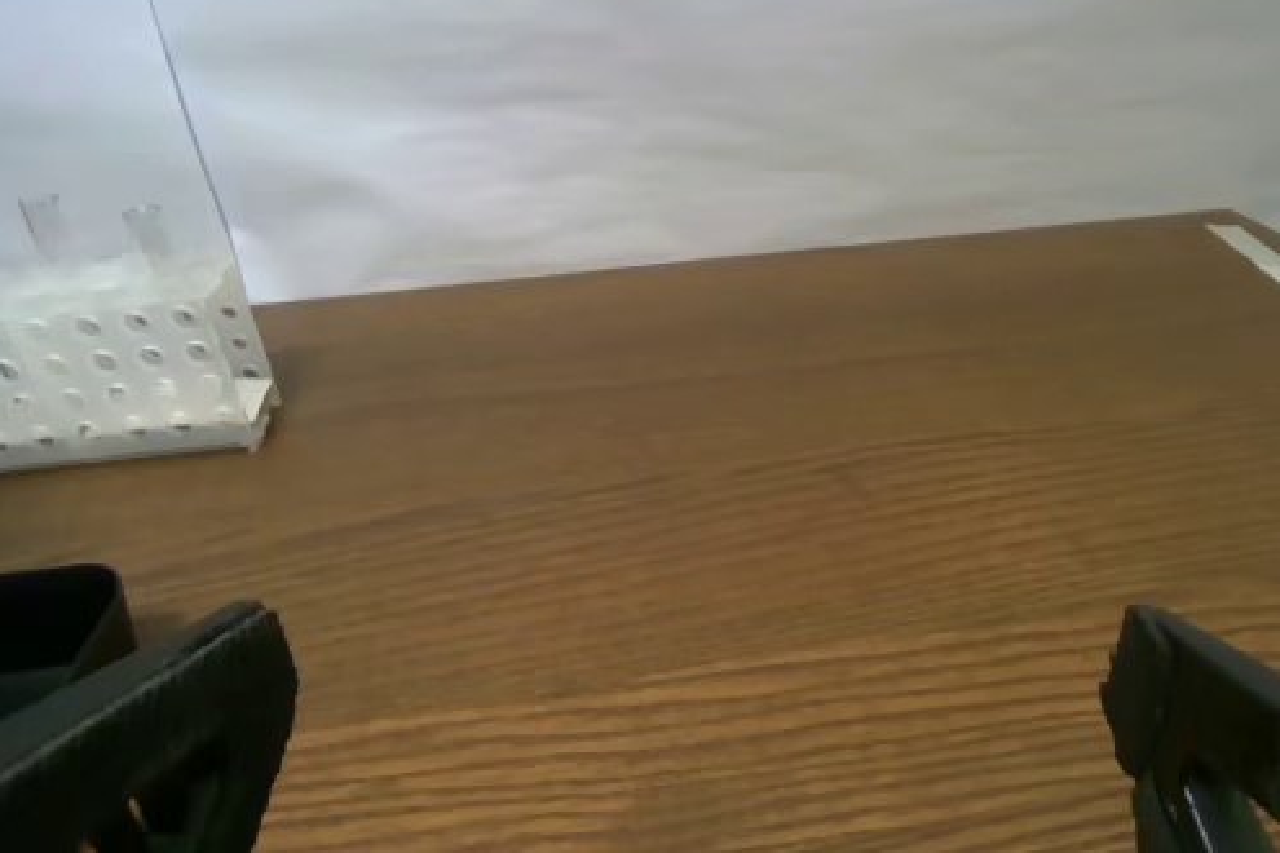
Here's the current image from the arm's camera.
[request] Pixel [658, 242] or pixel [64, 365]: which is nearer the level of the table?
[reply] pixel [658, 242]
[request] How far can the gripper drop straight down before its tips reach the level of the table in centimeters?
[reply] 17.4
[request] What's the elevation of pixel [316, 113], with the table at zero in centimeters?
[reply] 12.8
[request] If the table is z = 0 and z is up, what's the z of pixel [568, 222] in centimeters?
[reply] 3.9
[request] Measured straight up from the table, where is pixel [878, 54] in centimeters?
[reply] 14.1
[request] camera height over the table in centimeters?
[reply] 25.0
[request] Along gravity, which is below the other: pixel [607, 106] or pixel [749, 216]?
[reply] pixel [749, 216]
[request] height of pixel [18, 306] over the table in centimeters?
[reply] 8.6
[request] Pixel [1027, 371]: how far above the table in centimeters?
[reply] 0.0
